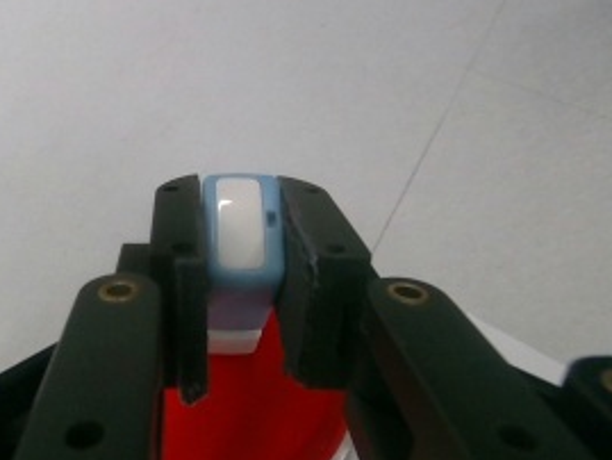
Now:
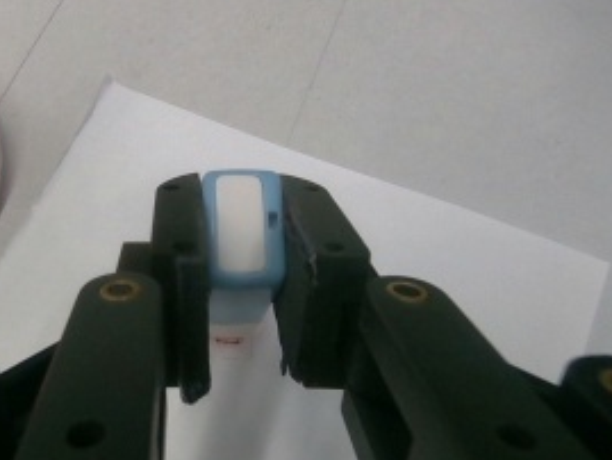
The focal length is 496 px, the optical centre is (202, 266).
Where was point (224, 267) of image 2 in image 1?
moved
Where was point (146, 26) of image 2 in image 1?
[492, 250]
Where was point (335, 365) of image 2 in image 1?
on the gripper
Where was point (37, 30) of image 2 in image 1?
[375, 236]
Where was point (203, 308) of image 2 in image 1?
on the gripper
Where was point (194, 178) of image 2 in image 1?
on the gripper
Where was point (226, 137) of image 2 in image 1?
hidden
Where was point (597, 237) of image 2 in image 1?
out of view
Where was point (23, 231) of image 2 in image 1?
out of view
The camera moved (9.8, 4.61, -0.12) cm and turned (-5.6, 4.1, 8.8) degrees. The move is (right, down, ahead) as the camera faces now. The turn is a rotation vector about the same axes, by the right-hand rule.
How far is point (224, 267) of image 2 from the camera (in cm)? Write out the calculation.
Match in image 1: it moved, so can't triangulate
Depth by eye: about 10.0 cm
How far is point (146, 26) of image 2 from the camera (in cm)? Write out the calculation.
Match in image 1: (492, 250)
Lens distortion: small
With the camera's turn undone = (492, 250) rotated by (5.6, -4.1, -8.8) degrees = (440, 162)
Parallax in x = 440 - 146 = 294 px
Pixels from centre = 440 - 202 = 238 px
Depth = (focal length * move right - pixels from centre * move ahead) / parallax = (496 * 9.8 - 238 * (-0.12)) / 294 = (4860.8 - (-28.56)) / 294 = 4889.36 / 294 = 16.6 cm
